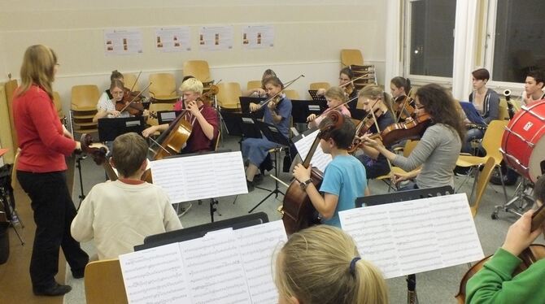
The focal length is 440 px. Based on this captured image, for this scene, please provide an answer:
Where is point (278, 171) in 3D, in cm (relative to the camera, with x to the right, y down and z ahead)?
(8, 24, 554)

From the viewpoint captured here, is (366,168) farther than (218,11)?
No

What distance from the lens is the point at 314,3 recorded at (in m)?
8.23

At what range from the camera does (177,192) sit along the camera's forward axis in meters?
2.82

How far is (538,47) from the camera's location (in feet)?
19.1

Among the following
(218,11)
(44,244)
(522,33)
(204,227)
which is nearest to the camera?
(204,227)

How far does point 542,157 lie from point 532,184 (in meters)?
0.56

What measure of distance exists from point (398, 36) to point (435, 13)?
0.68 meters

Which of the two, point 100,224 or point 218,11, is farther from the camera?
point 218,11

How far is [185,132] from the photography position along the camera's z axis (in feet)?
13.4

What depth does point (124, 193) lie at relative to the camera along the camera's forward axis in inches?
79.4

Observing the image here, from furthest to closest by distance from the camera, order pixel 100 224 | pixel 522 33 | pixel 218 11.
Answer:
pixel 218 11 > pixel 522 33 > pixel 100 224

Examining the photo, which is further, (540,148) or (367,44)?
(367,44)

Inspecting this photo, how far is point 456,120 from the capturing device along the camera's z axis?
2977 mm

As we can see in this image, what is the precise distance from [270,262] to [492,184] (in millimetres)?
4185

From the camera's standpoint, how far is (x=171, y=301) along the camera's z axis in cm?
149

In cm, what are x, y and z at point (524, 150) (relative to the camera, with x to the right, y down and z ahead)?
(189, -1, 332)

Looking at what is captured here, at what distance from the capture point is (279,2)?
7.96 metres

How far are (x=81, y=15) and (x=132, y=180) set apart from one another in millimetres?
5789

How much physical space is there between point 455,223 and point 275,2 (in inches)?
265

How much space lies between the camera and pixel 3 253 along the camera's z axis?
11.2 ft

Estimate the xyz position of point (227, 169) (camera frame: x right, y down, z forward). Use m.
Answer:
(-0.30, 0.12, 2.95)

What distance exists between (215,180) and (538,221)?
1.94 m
